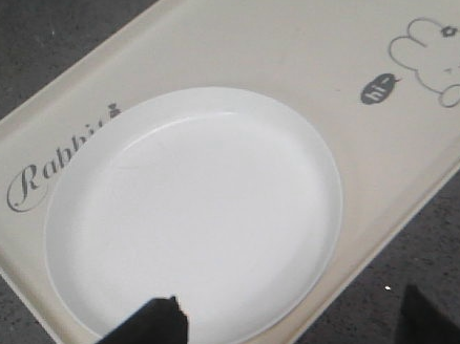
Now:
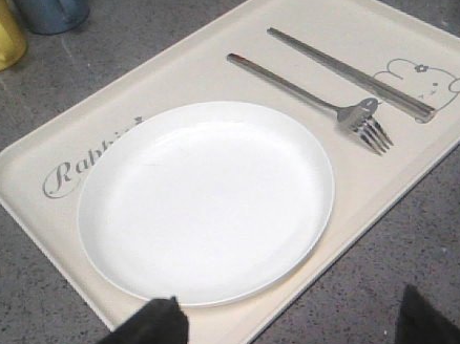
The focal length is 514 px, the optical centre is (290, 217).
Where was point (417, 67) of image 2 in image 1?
[444, 30]
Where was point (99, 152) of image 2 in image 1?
[69, 152]
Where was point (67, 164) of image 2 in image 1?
[33, 167]
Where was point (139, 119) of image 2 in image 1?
[113, 106]
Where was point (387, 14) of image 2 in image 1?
out of view
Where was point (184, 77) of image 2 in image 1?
[164, 48]
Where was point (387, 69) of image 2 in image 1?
[407, 33]
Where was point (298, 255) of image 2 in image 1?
[301, 285]
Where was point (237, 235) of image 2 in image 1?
[231, 257]
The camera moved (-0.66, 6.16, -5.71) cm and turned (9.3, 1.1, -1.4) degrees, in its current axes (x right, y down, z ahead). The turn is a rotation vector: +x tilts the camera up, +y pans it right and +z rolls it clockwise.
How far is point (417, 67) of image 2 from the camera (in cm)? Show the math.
Same point in image 1: (444, 30)
Lens distortion: small
With the camera's turn undone = (444, 30) rotated by (-9.3, -1.1, 1.4) degrees = (430, 124)
Disparity in y = 124 - 67 = 57 px
Pixels from centre = 124 - 217 = -93 px
Depth = (focal length * move down - pixels from centre * move ahead) / disparity = (514 * 6.16 - (-93) * (-5.71)) / 57 = (3166.24 - 531.03) / 57 = 2635.21 / 57 = 46.2 cm
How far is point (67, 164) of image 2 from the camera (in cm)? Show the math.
Same point in image 1: (33, 167)
Lens distortion: small
With the camera's turn undone = (33, 167) rotated by (-9.3, -1.1, 1.4) degrees = (22, 244)
Disparity in y = 244 - 164 = 80 px
Pixels from centre = 244 - 217 = 27 px
Depth = (focal length * move down - pixels from centre * move ahead) / disparity = (514 * 6.16 - 27 * (-5.71)) / 80 = (3166.24 - (-154.17)) / 80 = 3320.41 / 80 = 41.5 cm
